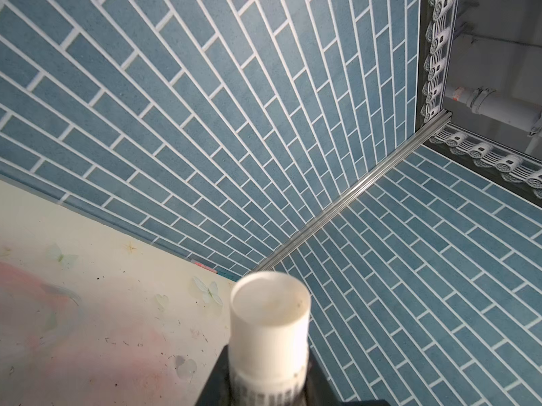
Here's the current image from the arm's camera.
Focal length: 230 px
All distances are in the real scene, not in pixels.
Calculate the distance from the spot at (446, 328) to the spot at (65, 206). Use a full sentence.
distance from the spot at (446, 328) to the spot at (65, 206) is roughly 94.3 centimeters
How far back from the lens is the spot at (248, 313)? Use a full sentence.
Along the camera's viewing axis, the spot at (248, 313) is 5.8 centimeters out.
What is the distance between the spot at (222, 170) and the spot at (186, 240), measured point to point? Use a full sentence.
Measured in 3D, the distance from the spot at (222, 170) to the spot at (186, 240) is 23.8 centimeters.
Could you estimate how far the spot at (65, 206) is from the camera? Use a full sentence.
The camera sees the spot at (65, 206) at a depth of 46.6 centimeters.
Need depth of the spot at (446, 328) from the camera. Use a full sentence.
The spot at (446, 328) has a depth from the camera of 58.1 centimeters.
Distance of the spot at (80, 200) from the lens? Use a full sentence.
The spot at (80, 200) appears at a camera distance of 47.2 centimeters.
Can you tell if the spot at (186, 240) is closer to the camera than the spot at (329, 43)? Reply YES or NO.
NO
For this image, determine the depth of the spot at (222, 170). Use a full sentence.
The distance from the camera to the spot at (222, 170) is 58.2 centimeters.
